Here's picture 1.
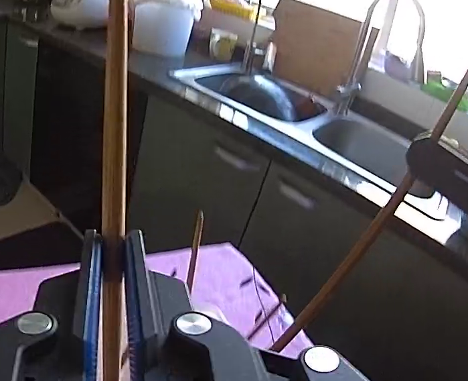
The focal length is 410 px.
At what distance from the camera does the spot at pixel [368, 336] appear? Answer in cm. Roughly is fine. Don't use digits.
Eighty-seven centimetres

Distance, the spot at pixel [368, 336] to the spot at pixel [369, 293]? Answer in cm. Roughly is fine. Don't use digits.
Eleven centimetres

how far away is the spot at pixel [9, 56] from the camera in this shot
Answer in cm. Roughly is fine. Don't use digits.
One hundred forty-eight centimetres

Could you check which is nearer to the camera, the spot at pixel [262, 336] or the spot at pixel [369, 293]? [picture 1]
The spot at pixel [262, 336]

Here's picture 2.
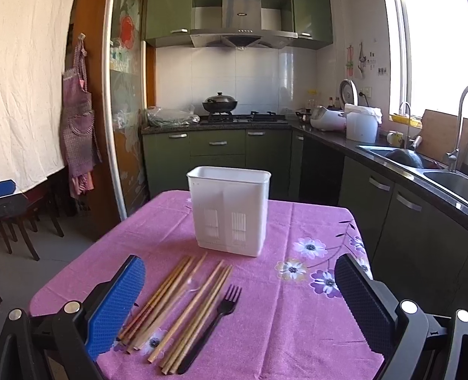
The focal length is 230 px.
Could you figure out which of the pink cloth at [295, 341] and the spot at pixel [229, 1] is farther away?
The spot at pixel [229, 1]

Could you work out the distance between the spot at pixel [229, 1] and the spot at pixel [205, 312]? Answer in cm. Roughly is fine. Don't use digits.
Two hundred thirty-three centimetres

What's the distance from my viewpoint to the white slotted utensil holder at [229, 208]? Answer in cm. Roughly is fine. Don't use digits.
Forty-one centimetres

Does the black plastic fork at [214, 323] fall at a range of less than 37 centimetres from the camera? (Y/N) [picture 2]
Y

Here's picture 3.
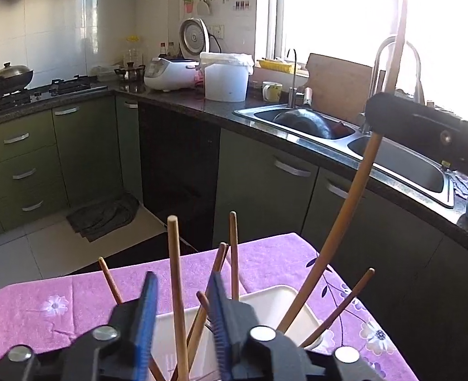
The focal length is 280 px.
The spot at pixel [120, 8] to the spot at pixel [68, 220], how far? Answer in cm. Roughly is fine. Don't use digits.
One hundred sixty-eight centimetres

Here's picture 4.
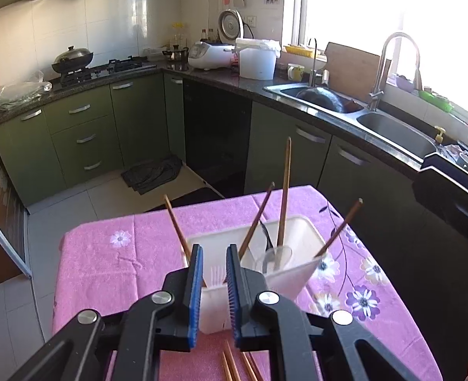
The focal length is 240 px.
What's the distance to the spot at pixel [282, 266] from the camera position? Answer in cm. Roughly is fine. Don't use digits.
Twenty-two centimetres

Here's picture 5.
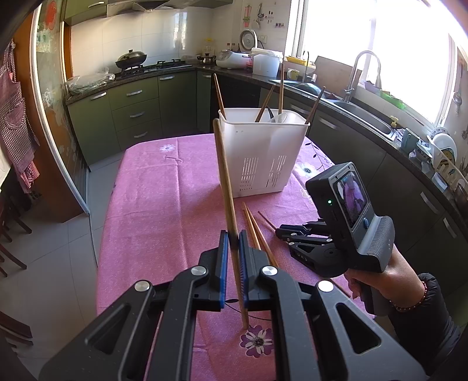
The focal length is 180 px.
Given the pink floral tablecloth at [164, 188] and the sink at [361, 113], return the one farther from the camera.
The sink

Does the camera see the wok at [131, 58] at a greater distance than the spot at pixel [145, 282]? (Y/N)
Y

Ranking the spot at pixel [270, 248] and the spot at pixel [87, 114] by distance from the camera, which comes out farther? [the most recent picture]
The spot at pixel [87, 114]

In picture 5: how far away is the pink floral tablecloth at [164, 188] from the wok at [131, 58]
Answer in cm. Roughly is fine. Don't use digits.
One hundred sixty centimetres

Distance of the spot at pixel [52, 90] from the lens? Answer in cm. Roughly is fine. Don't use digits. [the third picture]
One hundred thirty centimetres

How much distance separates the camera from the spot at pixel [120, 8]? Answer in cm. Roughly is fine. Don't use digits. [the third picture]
One hundred seventy-three centimetres

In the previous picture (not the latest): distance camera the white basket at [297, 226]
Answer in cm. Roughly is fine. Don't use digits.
Twenty-six centimetres

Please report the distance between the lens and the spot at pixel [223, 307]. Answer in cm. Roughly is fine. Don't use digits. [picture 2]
Thirty-two centimetres

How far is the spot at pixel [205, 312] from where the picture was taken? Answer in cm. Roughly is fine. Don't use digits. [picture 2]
Thirty-one centimetres

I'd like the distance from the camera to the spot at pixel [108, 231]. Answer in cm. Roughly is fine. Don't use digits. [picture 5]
Twenty-six centimetres

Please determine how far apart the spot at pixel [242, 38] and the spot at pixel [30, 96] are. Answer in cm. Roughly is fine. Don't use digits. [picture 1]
Eighty-six centimetres

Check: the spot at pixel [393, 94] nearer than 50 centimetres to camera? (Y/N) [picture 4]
N

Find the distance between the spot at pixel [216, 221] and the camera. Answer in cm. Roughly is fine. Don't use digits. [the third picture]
One hundred twenty centimetres

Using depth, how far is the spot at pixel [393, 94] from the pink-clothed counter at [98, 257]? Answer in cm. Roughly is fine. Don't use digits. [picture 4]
One hundred thirty-four centimetres

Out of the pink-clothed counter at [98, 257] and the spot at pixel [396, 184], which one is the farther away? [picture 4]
The spot at pixel [396, 184]

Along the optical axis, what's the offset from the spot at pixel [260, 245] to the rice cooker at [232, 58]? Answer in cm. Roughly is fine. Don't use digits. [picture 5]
Ninety centimetres

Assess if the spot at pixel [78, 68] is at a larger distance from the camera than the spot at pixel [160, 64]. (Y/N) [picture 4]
N

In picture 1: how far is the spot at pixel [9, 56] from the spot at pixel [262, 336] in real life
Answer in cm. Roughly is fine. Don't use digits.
One hundred fifty-five centimetres

